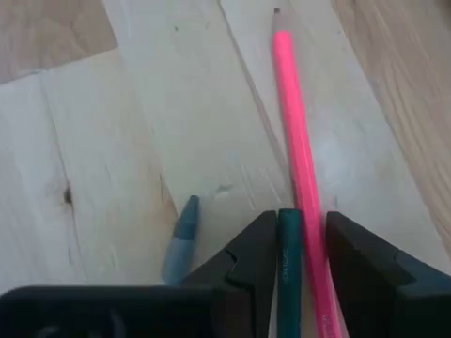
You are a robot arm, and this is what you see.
Under 50 millimeters from my fingertips to the pink pencil? Write 1 for yes and 0 for no.
1

For a straight-on approach to the dark green pen, what lateral and vertical repositioning does the gripper need first (mm)? Digits only. Count right and down as positive.
[-4, 7]

Compute the displacement from the fingertips to the grey-blue marker in the end-effector frame. [mm] Digits only. Use signs: + is right and down and forward.
[-41, 2, -7]

Where along the depth axis is the dark green pen, counting from the camera (mm)? Digits only.
104

